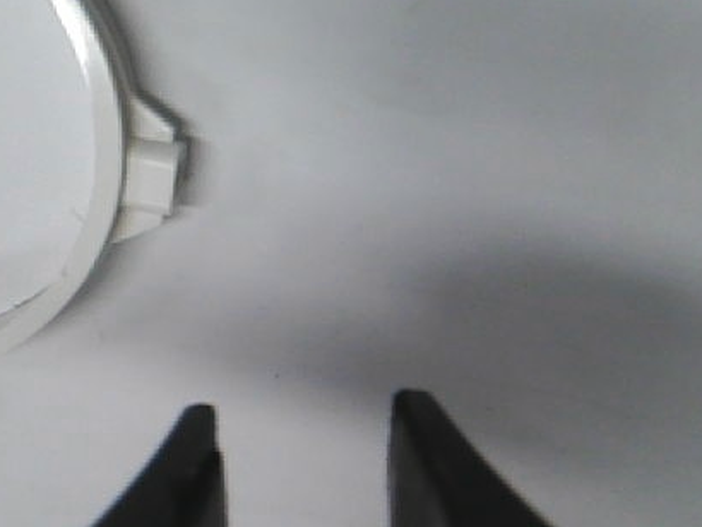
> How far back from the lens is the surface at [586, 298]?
around 214 mm
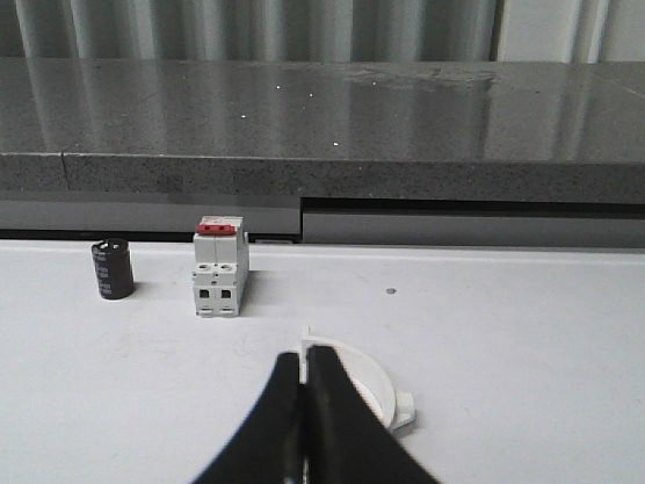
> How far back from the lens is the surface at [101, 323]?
around 460 mm
